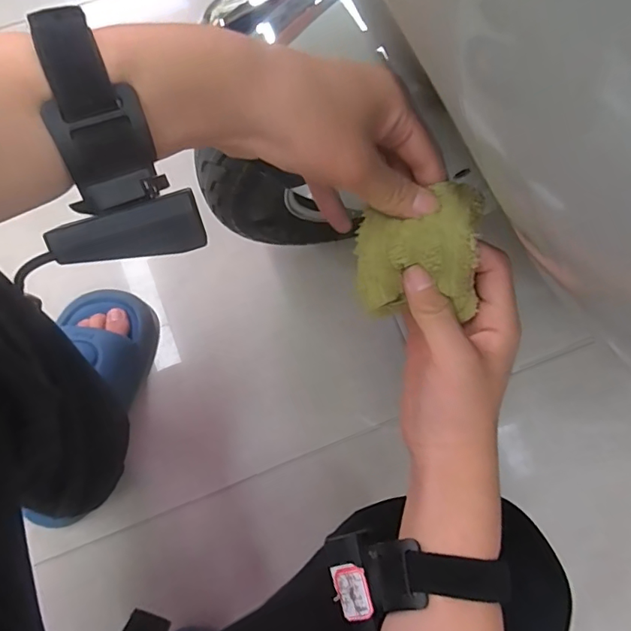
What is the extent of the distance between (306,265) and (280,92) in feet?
1.544

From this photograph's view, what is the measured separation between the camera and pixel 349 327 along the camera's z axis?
26.81 inches

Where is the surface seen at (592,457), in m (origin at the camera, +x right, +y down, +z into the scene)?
(0.368, 0.189, 0.649)

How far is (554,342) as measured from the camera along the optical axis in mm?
686

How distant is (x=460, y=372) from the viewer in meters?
0.274

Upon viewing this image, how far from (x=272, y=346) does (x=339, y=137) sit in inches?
18.96

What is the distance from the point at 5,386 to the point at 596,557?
68.6 centimetres

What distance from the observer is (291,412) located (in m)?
0.671

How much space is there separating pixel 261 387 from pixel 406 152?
18.38 inches

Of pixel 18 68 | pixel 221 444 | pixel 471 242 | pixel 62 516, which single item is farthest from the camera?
pixel 221 444

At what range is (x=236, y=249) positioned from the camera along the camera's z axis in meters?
0.683

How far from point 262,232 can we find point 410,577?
38.5 centimetres

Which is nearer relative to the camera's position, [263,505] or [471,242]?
[471,242]

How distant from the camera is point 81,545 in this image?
0.624 m

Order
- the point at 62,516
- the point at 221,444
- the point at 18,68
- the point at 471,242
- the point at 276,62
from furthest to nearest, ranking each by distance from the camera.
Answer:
the point at 221,444
the point at 62,516
the point at 471,242
the point at 276,62
the point at 18,68

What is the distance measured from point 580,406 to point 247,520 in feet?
1.550

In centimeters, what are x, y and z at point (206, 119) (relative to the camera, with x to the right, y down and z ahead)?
(-4.7, -8.4, 20.9)

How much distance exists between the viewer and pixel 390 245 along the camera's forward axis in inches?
11.12

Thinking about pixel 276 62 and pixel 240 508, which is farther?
pixel 240 508

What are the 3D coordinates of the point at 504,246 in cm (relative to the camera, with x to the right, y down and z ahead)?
(25.5, -9.4, 65.9)

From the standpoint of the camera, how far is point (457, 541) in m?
0.272

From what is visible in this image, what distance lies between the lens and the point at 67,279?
65.1 cm

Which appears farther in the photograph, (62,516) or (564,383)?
(564,383)
